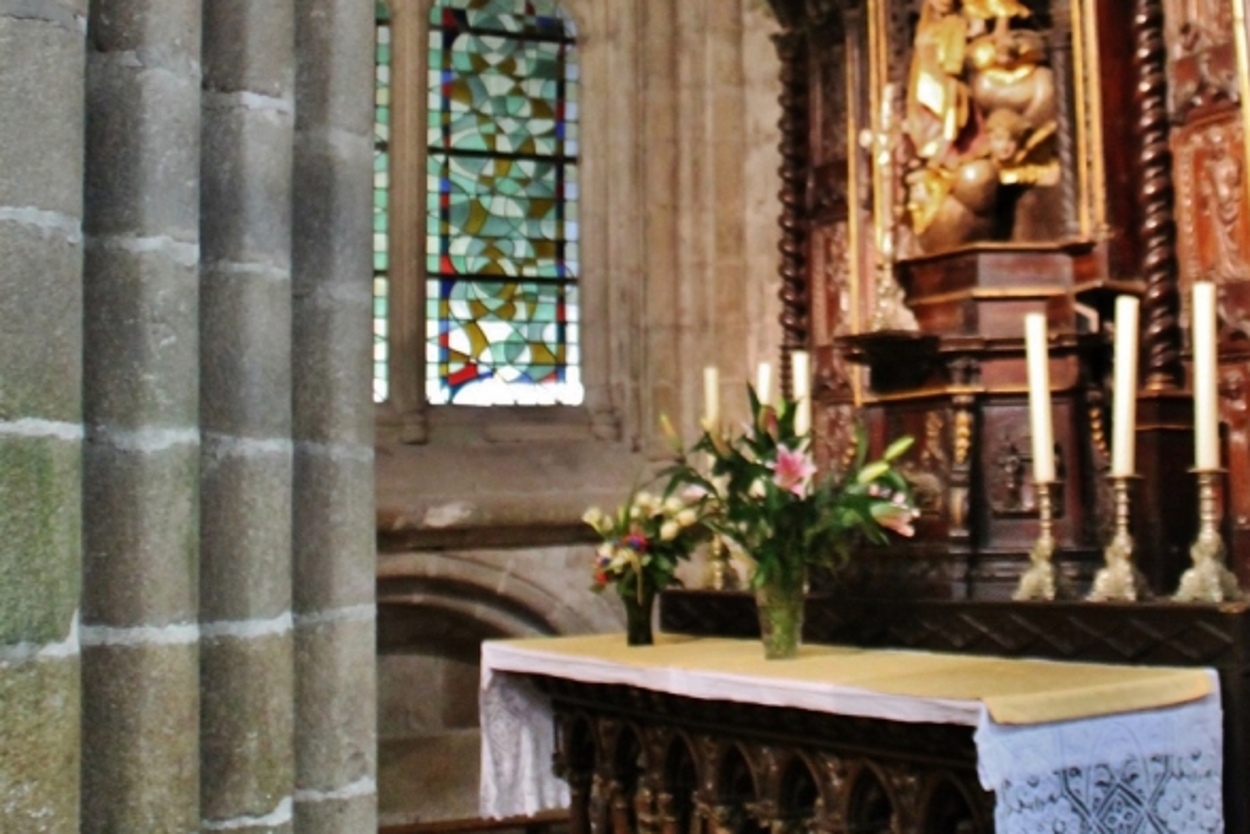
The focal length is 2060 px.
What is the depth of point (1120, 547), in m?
6.21
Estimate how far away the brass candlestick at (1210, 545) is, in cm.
587.9
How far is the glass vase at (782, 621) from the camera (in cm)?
655.1
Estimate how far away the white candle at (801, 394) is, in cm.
710.4
